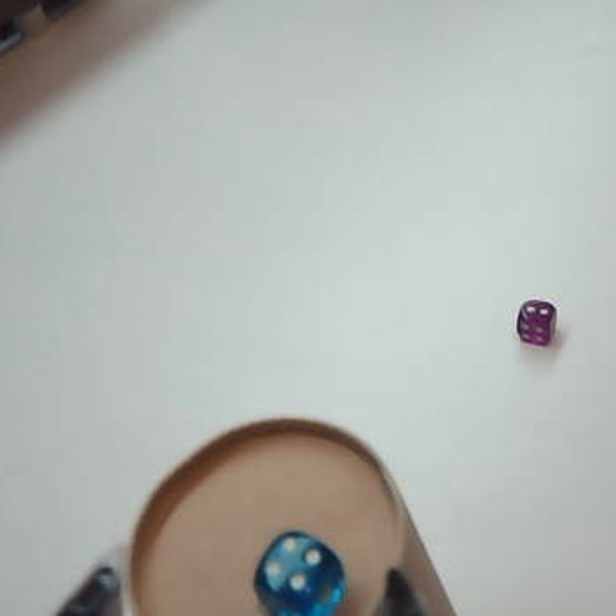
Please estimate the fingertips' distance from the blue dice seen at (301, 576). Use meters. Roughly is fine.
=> 0.04
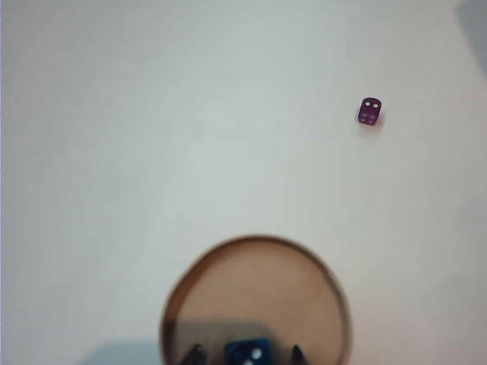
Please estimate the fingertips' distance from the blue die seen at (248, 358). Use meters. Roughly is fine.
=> 0.01
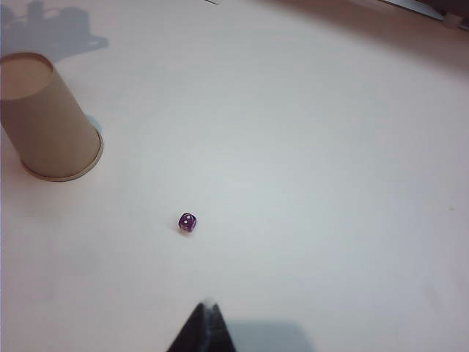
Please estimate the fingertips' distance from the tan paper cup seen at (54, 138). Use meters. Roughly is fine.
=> 0.24
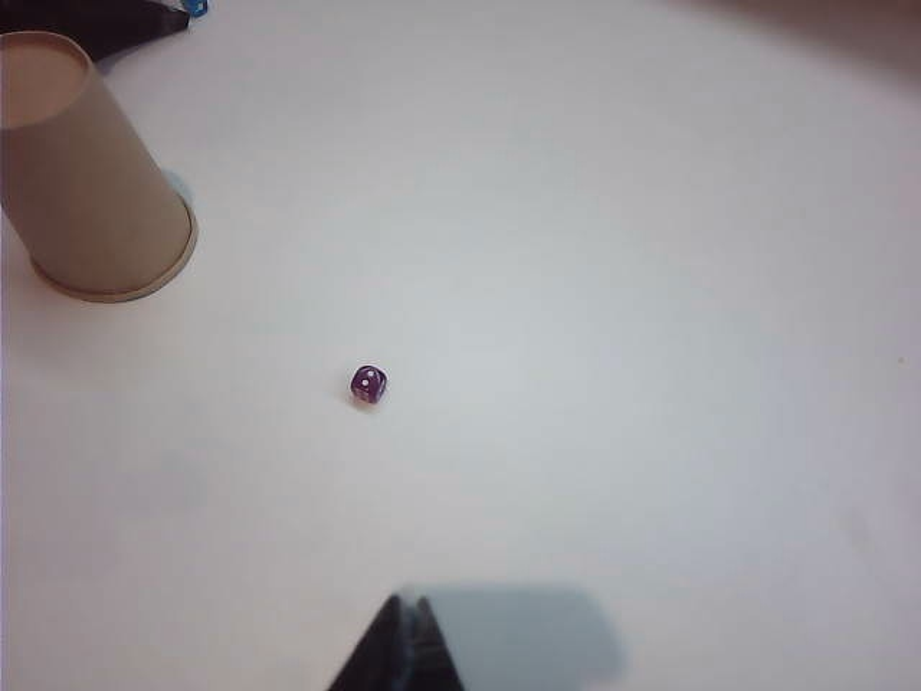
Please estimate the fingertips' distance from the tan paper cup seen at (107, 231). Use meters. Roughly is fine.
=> 0.25
